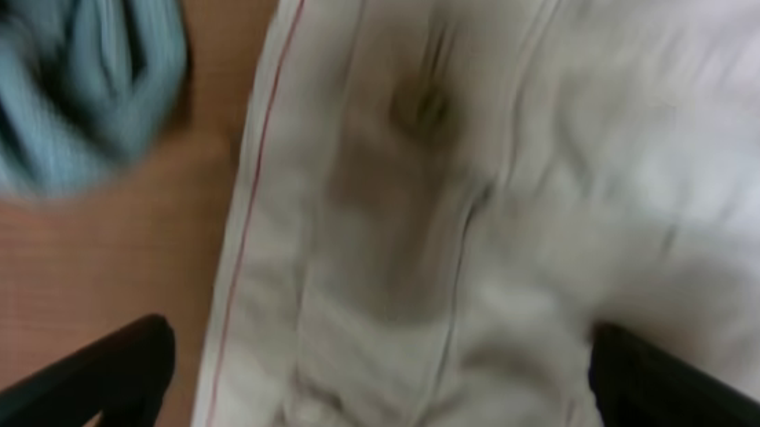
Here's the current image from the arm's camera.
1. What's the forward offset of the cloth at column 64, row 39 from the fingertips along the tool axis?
about 37 millimeters
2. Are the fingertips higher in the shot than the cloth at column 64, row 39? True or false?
false
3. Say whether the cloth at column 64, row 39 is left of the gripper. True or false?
true
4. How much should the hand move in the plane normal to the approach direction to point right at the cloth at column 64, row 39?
left by 75 millimeters and up by 57 millimeters
